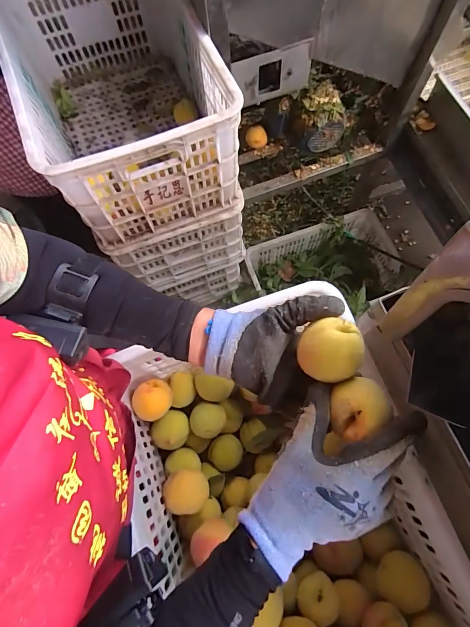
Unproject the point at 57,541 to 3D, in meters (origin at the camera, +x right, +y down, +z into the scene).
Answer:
(-0.112, 0.145, 0.242)

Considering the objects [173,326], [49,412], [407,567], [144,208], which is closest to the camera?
[49,412]

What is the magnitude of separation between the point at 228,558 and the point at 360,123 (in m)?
1.359

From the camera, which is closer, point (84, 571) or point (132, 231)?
point (84, 571)

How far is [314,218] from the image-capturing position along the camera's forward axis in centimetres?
160.3

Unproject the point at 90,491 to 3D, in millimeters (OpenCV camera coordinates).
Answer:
(-109, 134, 285)

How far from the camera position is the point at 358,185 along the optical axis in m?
1.623

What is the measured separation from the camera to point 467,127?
1.049m

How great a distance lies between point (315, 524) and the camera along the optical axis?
0.937ft

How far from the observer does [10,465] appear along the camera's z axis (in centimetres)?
21.4

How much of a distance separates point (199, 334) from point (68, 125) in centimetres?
80.8

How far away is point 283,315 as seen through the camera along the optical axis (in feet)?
1.150

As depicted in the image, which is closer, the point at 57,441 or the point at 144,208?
the point at 57,441

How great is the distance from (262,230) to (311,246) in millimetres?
282

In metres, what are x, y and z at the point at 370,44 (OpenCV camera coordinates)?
(0.332, -0.654, 0.840)

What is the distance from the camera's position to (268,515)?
0.297 m

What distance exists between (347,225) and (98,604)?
4.356 ft

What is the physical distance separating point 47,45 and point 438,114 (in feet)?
3.572

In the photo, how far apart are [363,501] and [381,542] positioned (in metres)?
0.344

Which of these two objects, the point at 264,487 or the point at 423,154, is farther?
the point at 423,154

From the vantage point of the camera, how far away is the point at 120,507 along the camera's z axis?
346 mm

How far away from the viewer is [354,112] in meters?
1.210

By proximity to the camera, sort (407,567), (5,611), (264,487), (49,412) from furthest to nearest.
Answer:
(407,567) > (264,487) > (49,412) > (5,611)
